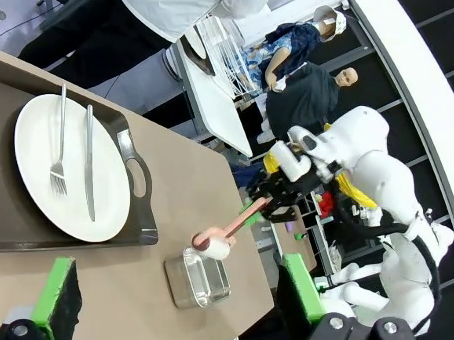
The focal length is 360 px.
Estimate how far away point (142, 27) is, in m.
1.109
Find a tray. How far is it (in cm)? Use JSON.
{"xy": [9, 224], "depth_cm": 43.3}
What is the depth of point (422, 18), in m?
3.184
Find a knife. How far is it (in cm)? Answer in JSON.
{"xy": [89, 109], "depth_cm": 64.3}
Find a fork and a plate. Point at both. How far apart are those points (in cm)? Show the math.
Fork: at (58, 183), depth ≈ 52.6 cm
Plate: at (38, 121), depth ≈ 52.9 cm
Gap in the image plane ≈ 10.0 cm
Depth gap = 52.9 - 52.6 = 0.3 cm
Total distance = √(gap in the image plane² + depth gap²) = √(10.0² + 0.3²) = 10.0 cm
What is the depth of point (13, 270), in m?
0.409
